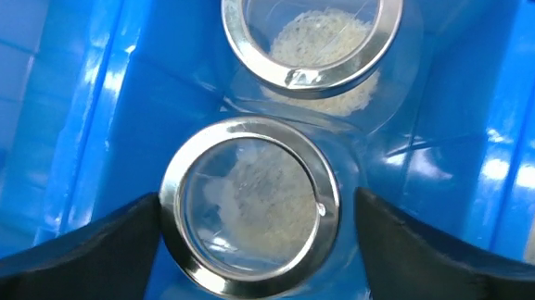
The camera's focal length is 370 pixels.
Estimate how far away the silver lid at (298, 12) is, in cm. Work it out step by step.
Real size ≈ 6.6 cm
Endpoints: (222, 12), (401, 12)
Size in pixels = 401 - 222 = 179 px
Distance = focal length × real size / size in pixels = 370 × 6.6 / 179 = 13.6 cm
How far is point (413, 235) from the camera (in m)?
0.092
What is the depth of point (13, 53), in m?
0.254
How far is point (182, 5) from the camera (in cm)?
16.4
